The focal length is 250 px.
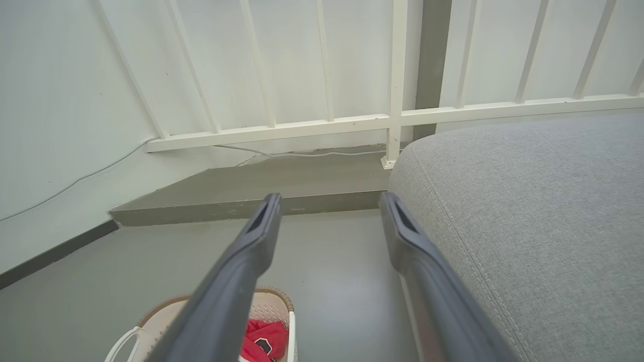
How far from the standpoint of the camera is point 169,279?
0.668 m

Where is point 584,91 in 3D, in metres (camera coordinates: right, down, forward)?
(0.815, -0.277, 0.724)

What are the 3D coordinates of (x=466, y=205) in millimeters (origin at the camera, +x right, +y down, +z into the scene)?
(179, 32, 305)

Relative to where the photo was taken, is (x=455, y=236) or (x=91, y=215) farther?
(x=91, y=215)

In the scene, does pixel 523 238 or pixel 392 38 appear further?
pixel 392 38

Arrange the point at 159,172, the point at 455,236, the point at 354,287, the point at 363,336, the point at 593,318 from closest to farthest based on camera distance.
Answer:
the point at 593,318 → the point at 455,236 → the point at 363,336 → the point at 354,287 → the point at 159,172

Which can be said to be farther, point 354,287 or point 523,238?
point 354,287

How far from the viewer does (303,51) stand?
3.011 feet

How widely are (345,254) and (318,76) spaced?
680 millimetres

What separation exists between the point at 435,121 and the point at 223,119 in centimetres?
80.3

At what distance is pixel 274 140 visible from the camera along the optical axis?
106.4cm

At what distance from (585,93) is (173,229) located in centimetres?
141.9

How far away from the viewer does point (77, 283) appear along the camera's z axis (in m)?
0.692

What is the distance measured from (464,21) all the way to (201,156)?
1.082 m

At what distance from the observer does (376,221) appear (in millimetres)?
753

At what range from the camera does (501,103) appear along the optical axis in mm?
774

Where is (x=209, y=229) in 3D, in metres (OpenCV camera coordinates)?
(-0.381, 0.167, 0.824)

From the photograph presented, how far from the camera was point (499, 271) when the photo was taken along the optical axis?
0.230 metres

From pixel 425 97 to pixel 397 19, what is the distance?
0.380 metres

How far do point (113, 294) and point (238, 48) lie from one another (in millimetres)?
875

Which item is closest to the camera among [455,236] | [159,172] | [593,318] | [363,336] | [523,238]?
[593,318]

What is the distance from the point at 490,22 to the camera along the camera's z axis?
2.307 feet

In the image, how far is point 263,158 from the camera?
1.061 meters
